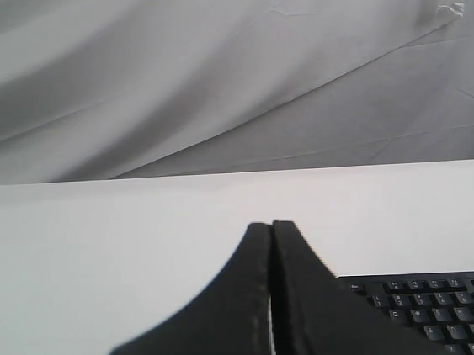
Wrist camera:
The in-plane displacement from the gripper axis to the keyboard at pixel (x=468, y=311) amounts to 12 centimetres right and 11 centimetres down.
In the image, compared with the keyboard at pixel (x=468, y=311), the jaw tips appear higher.
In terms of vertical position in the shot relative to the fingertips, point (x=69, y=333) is further down.
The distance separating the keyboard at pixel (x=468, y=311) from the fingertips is 19 centimetres.
